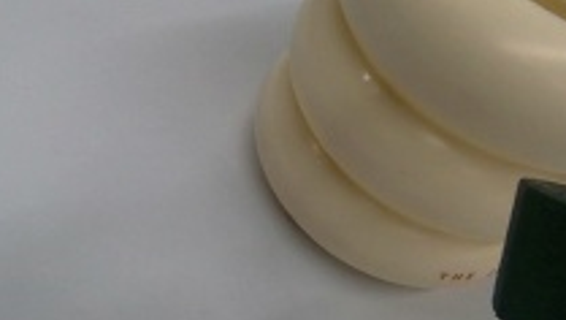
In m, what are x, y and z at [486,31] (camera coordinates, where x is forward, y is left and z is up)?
(0.131, -0.040, 0.026)

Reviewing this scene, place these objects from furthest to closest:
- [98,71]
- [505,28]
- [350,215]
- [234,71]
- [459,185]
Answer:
[234,71], [98,71], [350,215], [459,185], [505,28]

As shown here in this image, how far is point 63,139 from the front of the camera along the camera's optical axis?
186 millimetres

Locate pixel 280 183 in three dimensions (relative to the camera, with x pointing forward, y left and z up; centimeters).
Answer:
(19.1, 0.2, -0.8)

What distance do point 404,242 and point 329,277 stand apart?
3.0 cm

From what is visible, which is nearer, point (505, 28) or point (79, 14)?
point (505, 28)

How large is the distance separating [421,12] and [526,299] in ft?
0.217

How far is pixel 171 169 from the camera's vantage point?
0.638ft

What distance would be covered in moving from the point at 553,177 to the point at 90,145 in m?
0.132

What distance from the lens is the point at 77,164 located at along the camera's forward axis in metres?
0.182

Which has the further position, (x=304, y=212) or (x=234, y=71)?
(x=234, y=71)

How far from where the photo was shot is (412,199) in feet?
0.525

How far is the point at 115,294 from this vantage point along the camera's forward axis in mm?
162

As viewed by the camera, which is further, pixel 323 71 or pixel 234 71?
pixel 234 71

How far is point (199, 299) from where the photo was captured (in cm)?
17.1

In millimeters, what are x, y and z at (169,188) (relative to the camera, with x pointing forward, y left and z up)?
(190, 38, -9)

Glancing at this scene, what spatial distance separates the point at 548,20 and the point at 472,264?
0.078 m

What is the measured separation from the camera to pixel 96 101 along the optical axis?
20.0cm

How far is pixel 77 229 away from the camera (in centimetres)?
16.9

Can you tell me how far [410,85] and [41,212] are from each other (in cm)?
10.9

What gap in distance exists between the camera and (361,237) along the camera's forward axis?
0.179 m

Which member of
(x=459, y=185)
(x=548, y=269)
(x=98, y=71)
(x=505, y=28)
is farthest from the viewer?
(x=98, y=71)

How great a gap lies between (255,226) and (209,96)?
0.055 m
